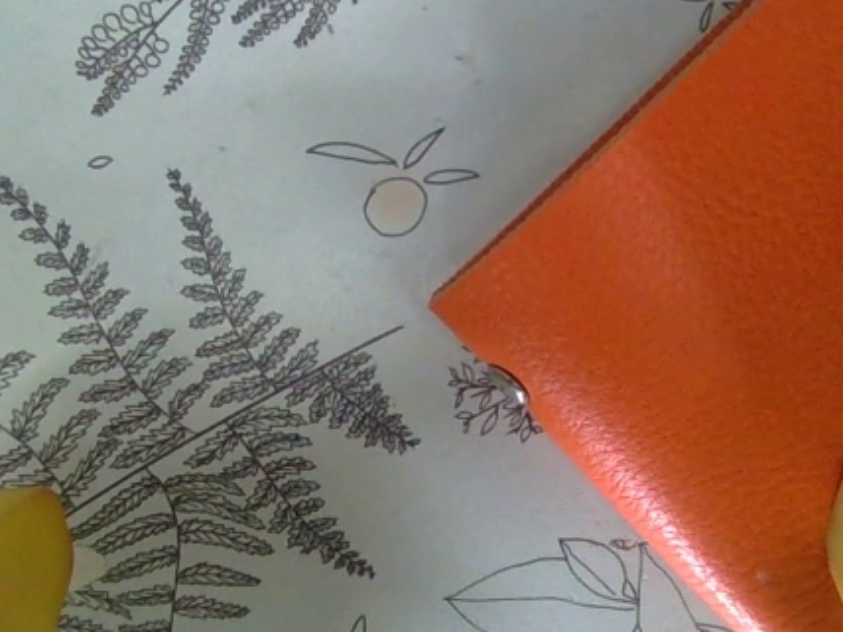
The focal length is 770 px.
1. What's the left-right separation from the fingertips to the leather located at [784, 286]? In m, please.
Around 0.038 m to the right.
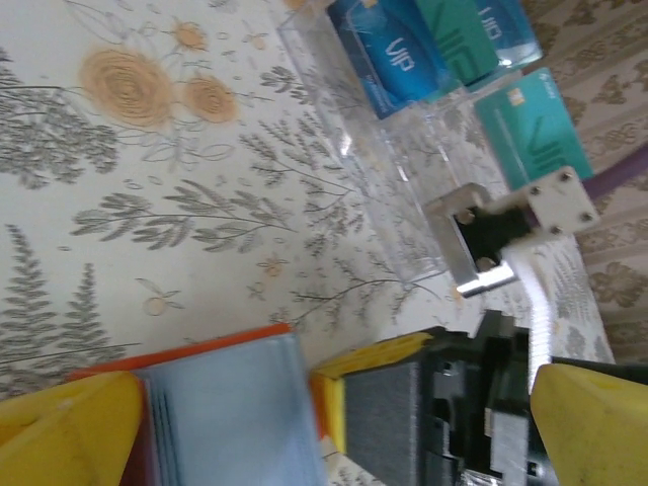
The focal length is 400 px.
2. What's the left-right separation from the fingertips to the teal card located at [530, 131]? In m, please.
Around 0.139 m to the right.
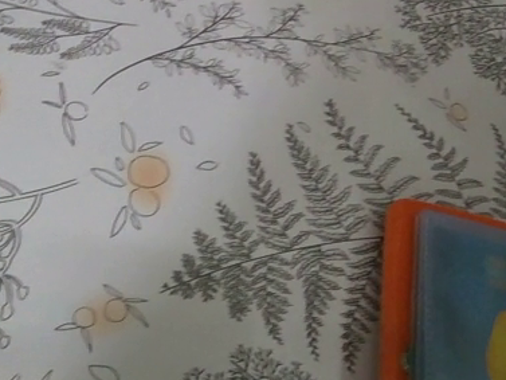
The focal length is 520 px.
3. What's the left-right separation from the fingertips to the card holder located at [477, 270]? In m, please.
Around 0.081 m to the right.
